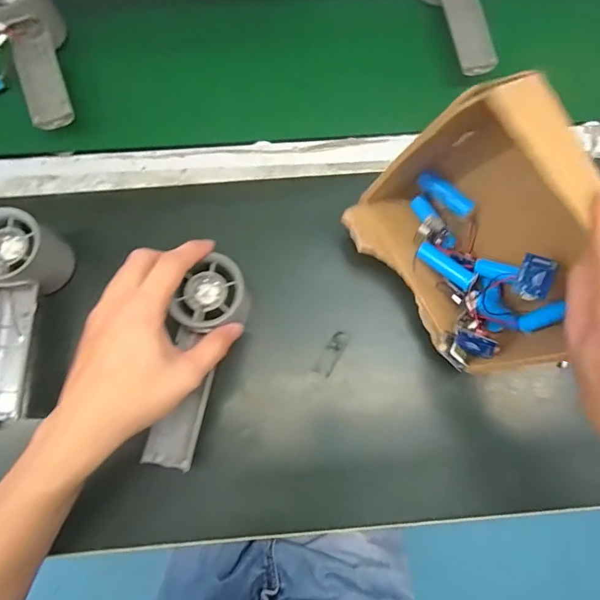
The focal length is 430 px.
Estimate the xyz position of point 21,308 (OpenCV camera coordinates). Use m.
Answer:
(-0.217, 0.007, 0.347)

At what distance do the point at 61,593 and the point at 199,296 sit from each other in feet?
1.13

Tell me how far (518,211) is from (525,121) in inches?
4.72

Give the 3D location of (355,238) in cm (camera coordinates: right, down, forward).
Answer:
(4.5, -4.9, 33.9)

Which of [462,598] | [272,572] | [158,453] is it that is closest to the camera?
[158,453]

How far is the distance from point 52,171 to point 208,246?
189mm

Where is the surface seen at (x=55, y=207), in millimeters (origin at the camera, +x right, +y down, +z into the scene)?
(-218, -83, 397)

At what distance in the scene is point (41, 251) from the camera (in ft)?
1.11

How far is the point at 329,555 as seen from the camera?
0.43m

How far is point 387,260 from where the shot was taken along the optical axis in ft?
1.12

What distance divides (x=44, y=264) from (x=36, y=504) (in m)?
0.18

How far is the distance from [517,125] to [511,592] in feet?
1.86

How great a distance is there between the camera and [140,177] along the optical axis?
40.4 centimetres

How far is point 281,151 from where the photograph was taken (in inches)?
16.07

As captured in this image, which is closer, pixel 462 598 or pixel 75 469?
pixel 75 469

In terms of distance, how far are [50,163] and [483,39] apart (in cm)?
42.1

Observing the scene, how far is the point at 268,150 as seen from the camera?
0.41 m

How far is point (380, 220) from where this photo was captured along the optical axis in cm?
34.5

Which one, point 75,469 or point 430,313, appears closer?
point 75,469

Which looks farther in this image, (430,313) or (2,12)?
(2,12)

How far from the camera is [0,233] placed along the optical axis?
0.34m

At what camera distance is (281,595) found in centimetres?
44.3

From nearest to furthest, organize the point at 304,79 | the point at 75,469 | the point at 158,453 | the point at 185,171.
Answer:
the point at 75,469
the point at 158,453
the point at 185,171
the point at 304,79
